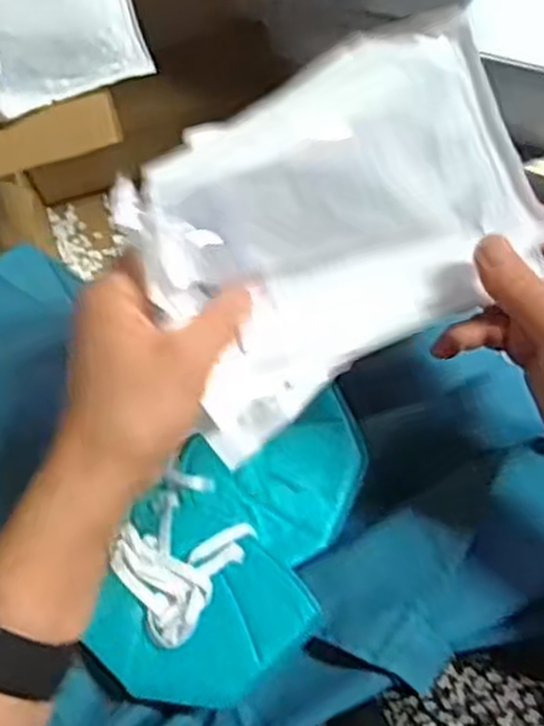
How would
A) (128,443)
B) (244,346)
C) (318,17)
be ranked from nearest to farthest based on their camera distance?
(128,443) → (244,346) → (318,17)

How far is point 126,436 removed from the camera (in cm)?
36.0

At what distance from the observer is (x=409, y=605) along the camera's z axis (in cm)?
48.6

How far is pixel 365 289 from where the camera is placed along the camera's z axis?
420 mm

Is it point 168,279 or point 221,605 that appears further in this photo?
point 221,605

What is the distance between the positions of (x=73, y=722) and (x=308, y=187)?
12.82 inches

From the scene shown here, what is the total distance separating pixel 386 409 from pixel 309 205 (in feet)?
0.614

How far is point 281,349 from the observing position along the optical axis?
16.39 inches

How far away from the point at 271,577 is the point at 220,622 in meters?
0.038

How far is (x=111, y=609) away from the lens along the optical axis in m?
0.486

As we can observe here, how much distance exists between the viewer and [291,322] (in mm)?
416

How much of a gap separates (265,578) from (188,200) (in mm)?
227

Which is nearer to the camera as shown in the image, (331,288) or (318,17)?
(331,288)

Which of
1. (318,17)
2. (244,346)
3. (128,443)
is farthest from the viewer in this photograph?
(318,17)

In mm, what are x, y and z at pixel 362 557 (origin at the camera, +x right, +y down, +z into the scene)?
(50, 110, 501)

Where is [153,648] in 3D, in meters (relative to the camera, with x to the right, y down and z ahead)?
(-0.067, 0.158, 0.479)

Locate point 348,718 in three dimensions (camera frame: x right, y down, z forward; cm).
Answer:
(4.0, 19.3, 48.6)

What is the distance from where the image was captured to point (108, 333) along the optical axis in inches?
14.45

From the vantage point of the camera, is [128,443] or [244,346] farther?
[244,346]

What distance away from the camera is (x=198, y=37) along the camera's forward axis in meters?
0.834

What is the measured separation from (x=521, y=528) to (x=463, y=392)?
8.5 cm

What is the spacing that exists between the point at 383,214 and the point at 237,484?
0.661 feet

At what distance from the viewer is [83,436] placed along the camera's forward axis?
353 mm
